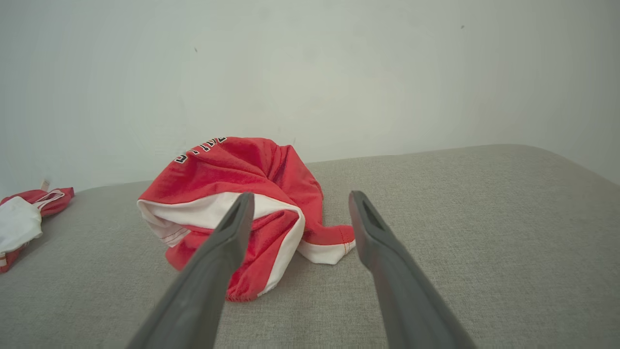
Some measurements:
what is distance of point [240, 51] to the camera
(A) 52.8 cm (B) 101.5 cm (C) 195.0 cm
A
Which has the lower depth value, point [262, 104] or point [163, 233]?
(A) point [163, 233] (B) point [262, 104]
A
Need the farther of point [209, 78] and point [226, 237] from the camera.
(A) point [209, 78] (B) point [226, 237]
A
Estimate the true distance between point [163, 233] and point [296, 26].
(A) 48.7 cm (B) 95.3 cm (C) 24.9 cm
A
